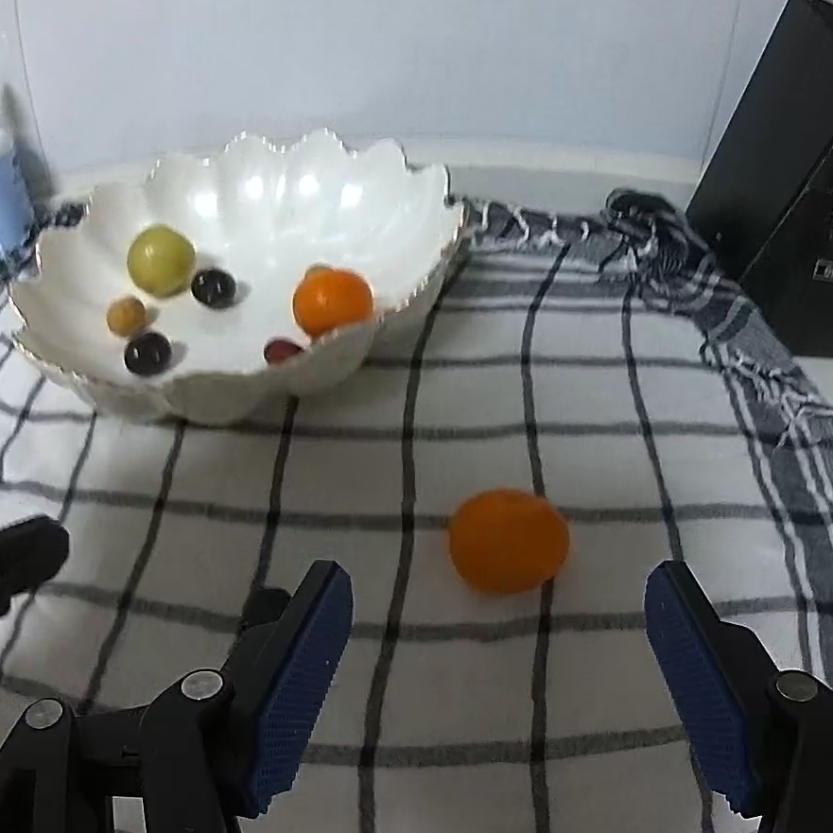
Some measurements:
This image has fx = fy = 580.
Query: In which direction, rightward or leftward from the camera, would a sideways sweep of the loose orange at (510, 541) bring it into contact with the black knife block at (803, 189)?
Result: Rightward.
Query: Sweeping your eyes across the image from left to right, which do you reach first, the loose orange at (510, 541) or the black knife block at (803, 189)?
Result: The loose orange.
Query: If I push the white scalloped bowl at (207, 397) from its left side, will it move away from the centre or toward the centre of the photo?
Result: Toward the centre.
